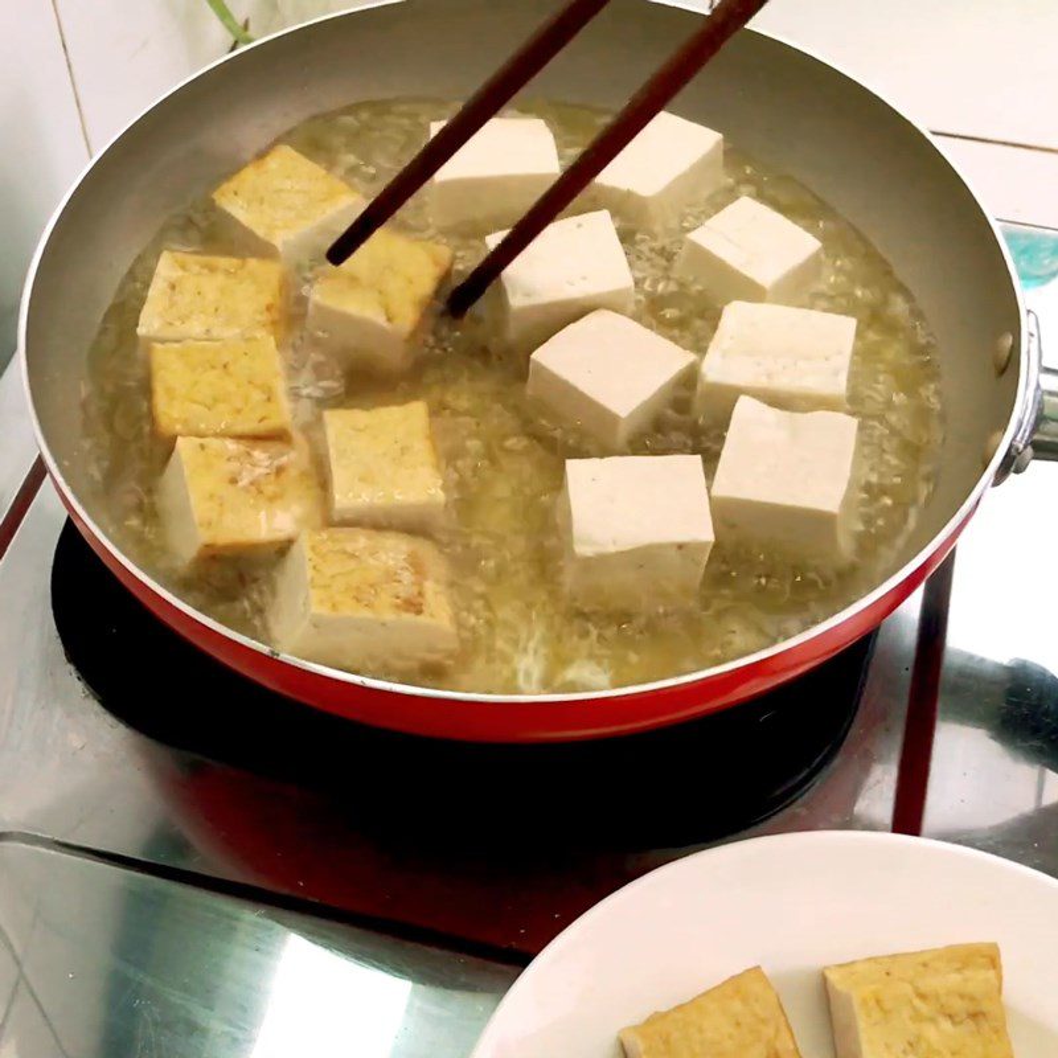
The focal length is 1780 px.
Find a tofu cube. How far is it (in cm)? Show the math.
Position in the image: (364, 602)
Opposite edges: (275, 590), (452, 614)
Size in the image = √((452 − 275)² + (614 − 590)²) = 179 px
Physical size ≈ 4.7 cm
Depth = focal length × physical size ÷ size in the image = 1780 × 4.7 ÷ 179 = 46.7 cm
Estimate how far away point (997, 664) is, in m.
0.540
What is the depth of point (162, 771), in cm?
50.1
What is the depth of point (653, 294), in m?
0.567
